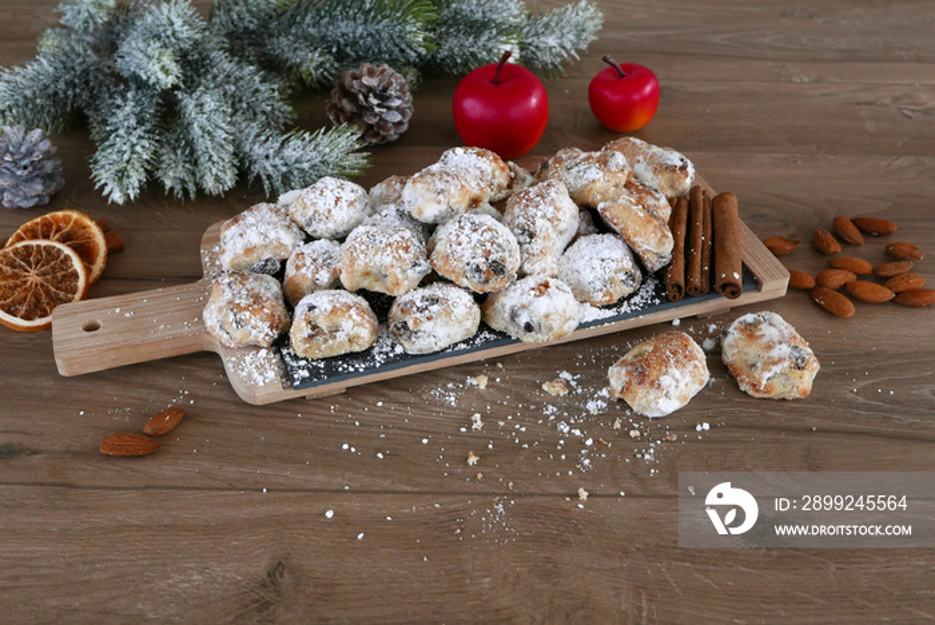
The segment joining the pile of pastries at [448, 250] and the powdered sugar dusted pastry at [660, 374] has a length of 11 cm.
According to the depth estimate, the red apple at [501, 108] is 72 cm from the camera.
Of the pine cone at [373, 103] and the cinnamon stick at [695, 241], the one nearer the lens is the cinnamon stick.
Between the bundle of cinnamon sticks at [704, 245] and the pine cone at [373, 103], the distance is 22 cm.
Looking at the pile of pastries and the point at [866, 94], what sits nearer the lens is the pile of pastries.
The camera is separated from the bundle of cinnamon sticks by 64 cm.
